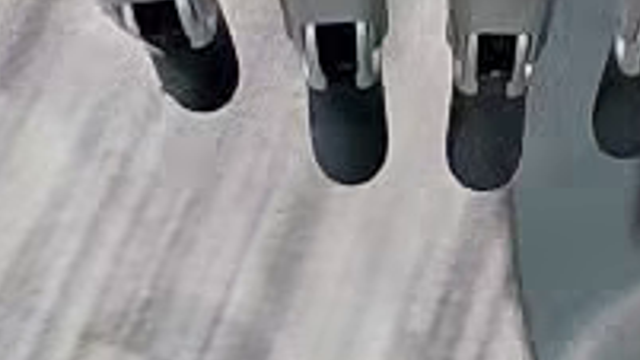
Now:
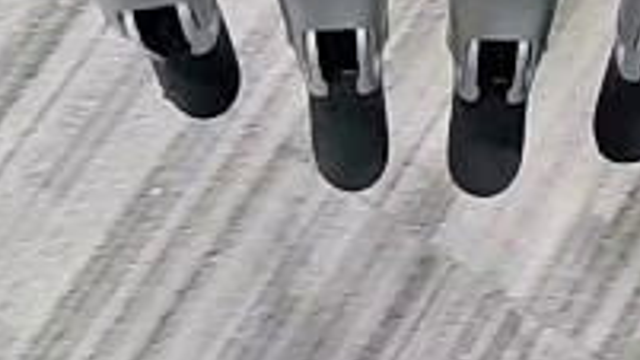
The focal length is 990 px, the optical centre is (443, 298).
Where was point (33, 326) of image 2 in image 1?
out of view
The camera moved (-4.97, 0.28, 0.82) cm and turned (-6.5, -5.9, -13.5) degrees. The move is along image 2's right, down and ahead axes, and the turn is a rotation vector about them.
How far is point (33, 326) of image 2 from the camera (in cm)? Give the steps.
In image 1: out of view, so can't triangulate
Depth ≈ 57.8 cm
